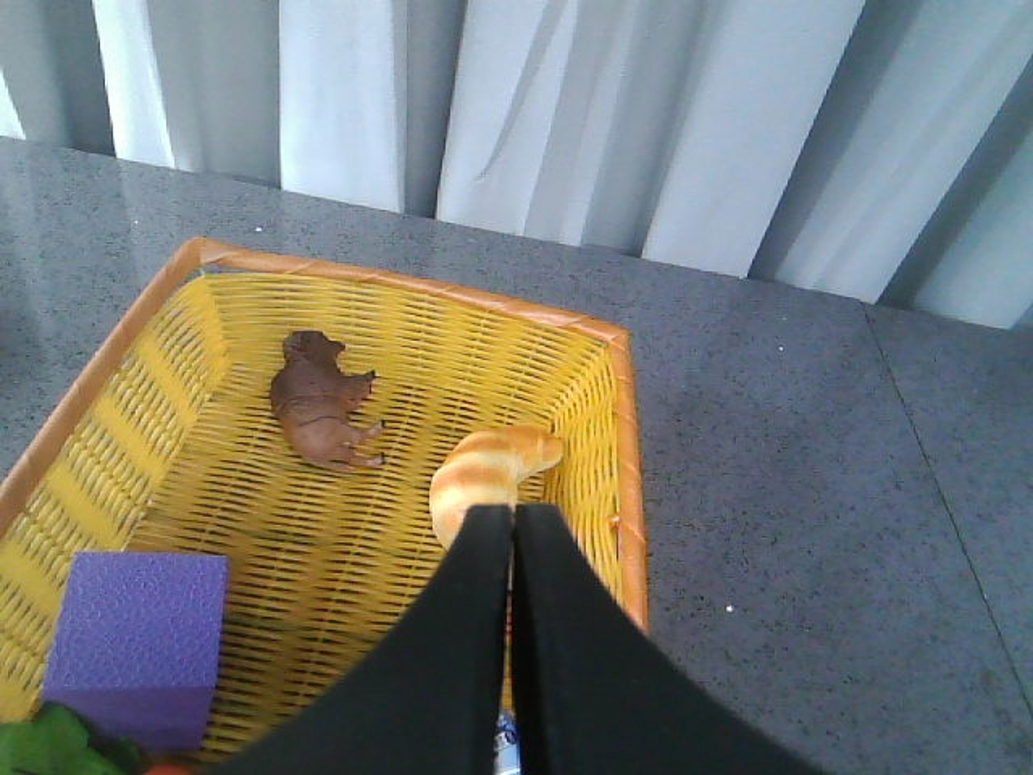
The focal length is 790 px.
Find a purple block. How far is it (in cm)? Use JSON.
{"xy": [134, 653], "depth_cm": 31.0}
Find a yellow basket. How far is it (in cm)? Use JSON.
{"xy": [163, 452], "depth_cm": 44.0}
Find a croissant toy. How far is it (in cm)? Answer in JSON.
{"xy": [489, 464], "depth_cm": 44.5}
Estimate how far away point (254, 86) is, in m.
0.625
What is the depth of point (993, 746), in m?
0.432
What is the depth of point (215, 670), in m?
0.315
